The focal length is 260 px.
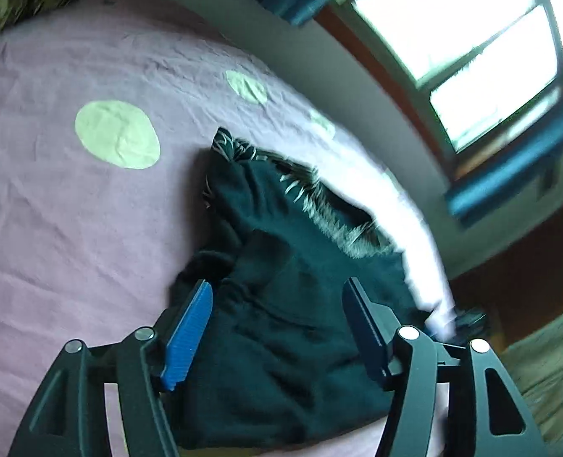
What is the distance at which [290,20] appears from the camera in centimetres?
48.7

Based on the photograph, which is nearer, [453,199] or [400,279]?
[400,279]

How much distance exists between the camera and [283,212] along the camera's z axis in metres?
0.312

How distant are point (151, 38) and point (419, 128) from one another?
990mm

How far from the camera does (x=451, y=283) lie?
1784 millimetres

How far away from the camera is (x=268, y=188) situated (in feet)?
0.991

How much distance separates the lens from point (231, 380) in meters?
0.173

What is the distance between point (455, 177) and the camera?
1.133 meters

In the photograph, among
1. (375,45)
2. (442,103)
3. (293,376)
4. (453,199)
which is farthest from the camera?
(453,199)

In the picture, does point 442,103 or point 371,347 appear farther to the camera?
point 442,103

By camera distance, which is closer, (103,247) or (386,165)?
(103,247)

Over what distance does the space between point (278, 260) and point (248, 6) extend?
0.701 meters

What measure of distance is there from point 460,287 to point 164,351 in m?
2.260

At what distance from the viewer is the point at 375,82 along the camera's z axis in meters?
0.737

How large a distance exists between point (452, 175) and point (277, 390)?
1.360m

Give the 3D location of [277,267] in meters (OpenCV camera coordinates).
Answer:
(-0.004, 0.035, 0.233)

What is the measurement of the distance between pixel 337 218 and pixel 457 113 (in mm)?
1027

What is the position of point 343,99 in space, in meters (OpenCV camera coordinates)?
(0.214, -0.437, 0.782)

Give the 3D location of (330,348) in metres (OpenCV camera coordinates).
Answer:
(0.053, 0.131, 0.256)

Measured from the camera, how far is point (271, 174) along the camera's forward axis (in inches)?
12.21

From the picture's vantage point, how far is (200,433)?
13.0 cm

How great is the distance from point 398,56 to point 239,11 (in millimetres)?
595

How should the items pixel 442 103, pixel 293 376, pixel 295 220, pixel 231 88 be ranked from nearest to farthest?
pixel 293 376 < pixel 295 220 < pixel 231 88 < pixel 442 103
